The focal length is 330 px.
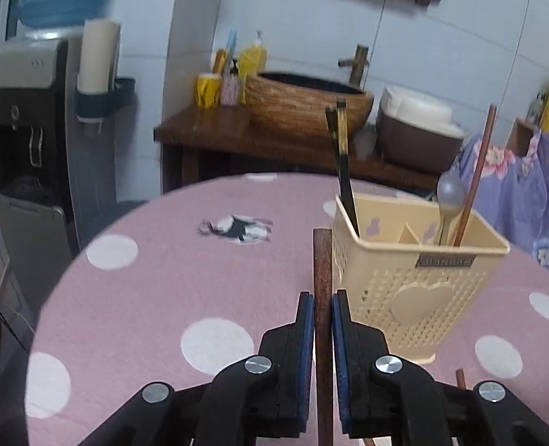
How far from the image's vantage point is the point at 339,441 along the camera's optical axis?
0.227m

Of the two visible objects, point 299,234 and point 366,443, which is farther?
point 299,234

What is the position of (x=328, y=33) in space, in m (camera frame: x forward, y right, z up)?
(1.051, 0.175, 0.686)

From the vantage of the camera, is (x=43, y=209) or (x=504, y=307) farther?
(x=43, y=209)

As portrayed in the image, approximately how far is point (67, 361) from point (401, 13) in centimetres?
131.9

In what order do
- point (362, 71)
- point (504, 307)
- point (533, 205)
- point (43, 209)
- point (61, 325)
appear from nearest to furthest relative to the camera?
point (61, 325) < point (504, 307) < point (43, 209) < point (533, 205) < point (362, 71)

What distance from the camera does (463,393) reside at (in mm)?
60

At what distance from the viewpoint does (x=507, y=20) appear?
88.9 centimetres

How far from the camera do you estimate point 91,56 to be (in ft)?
1.912

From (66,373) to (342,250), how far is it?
272 millimetres

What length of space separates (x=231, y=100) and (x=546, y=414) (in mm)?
1152

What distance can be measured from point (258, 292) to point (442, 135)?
621mm

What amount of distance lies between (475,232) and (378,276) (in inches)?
4.92

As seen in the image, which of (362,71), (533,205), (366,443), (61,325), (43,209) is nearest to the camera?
(366,443)

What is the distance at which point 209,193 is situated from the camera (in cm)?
55.5

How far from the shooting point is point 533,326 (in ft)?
1.143

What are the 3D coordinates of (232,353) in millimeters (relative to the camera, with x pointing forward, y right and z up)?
(297, -42, -124)

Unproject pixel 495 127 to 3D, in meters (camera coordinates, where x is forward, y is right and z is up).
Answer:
(1.133, 0.919, 0.409)

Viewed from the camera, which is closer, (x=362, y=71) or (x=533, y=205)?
(x=533, y=205)

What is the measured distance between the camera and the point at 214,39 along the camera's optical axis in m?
1.102

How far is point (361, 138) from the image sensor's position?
0.978 m

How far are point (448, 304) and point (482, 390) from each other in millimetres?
218

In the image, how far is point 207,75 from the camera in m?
1.064
